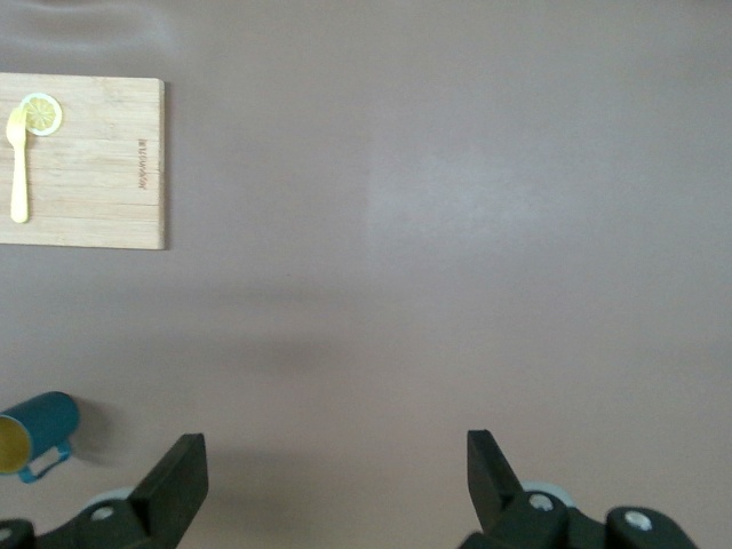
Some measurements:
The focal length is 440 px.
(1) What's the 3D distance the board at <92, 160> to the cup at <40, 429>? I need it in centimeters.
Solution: 37.5
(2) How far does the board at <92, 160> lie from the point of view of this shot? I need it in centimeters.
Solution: 62.1
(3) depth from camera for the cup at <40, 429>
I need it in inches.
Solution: 23.3
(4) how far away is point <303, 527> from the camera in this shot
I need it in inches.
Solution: 26.9
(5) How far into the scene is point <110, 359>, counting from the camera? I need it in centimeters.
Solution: 66.6
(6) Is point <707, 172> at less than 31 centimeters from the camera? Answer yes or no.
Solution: No.
